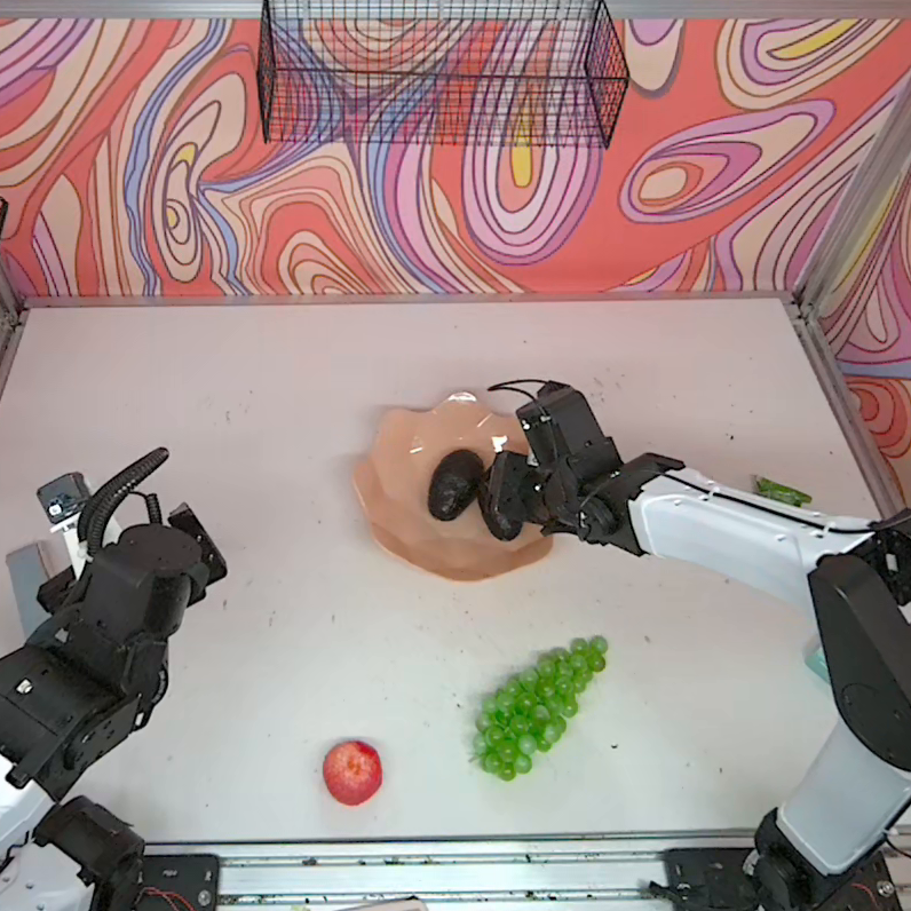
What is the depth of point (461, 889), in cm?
76.5
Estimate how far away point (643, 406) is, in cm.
112.7
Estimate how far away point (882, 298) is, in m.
1.122
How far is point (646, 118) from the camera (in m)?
1.047
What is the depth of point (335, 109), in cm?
104.7
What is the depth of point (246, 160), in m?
1.104
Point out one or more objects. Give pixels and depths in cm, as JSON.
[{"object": "green grape bunch", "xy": [519, 723], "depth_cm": 81.3}, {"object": "red peach fruit", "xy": [353, 770], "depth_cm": 78.2}]
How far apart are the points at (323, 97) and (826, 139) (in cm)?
65.8
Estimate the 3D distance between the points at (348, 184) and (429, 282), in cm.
20.7
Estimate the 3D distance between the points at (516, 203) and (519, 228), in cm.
4.0
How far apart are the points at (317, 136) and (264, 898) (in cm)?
85.2
